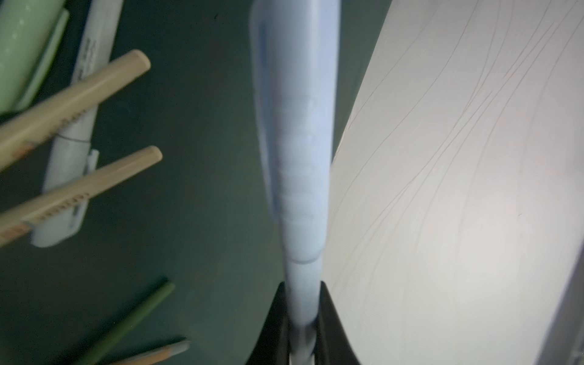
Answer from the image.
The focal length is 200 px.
- Between the spot at pixel [93, 205] and the spot at pixel [492, 336], which is at greater depth?
= spot at pixel [492, 336]
- Please tell me the depth of the spot at pixel [398, 311] as seen from the camera. (Unit: cm) Digits only.
= 50.4
- Of the two, the spot at pixel [309, 335] and the spot at pixel [354, 293], which is closest to the camera?
= spot at pixel [309, 335]
- What is the direct line distance between the spot at pixel [520, 55] and the spot at pixel [93, 205] in cm? Digits only.
= 78.1
- Range to the spot at pixel [417, 204] in cm? Digits only.
= 51.3
- What's the camera's distance to the spot at pixel [520, 55] in cm? Digits only.
= 47.5
